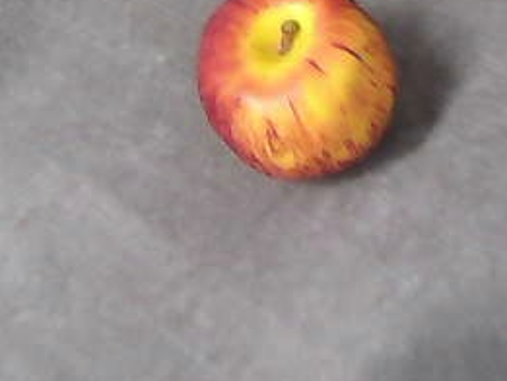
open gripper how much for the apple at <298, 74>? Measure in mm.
79 mm.
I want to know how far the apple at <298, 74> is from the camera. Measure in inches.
12.1 in.
